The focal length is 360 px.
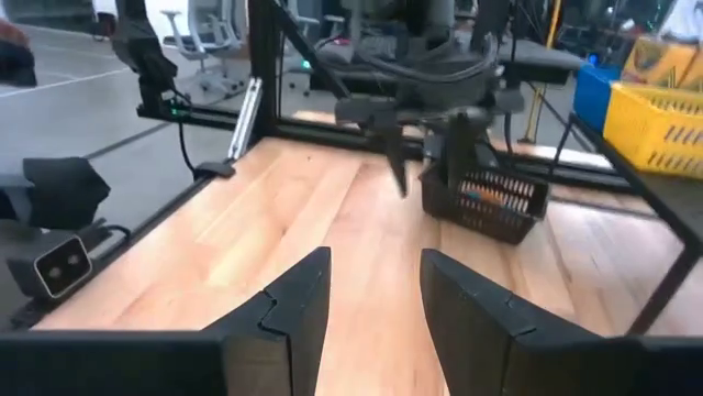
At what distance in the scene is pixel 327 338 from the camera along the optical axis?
1.007 feet

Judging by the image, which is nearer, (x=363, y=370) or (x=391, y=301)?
(x=363, y=370)

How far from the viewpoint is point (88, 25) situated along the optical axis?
3.950 metres

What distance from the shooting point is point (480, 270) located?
1.305ft

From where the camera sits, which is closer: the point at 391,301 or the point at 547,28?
the point at 391,301

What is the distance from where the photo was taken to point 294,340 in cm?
6.1

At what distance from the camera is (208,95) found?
3461 millimetres

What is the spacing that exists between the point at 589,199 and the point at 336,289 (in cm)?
45.5

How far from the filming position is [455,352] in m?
0.080

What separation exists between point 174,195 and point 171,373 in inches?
19.69

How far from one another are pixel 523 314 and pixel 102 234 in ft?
1.351

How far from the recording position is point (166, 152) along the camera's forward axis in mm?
2449

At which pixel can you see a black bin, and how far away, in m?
[487,204], 0.427 m

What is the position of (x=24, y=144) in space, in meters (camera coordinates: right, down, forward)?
(-2.118, -0.361, 2.298)

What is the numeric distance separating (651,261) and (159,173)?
236.4 cm

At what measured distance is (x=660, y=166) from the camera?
316 mm

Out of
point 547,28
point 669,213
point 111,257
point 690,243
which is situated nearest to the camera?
point 690,243

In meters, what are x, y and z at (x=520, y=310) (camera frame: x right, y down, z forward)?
(0.032, 0.021, 0.067)
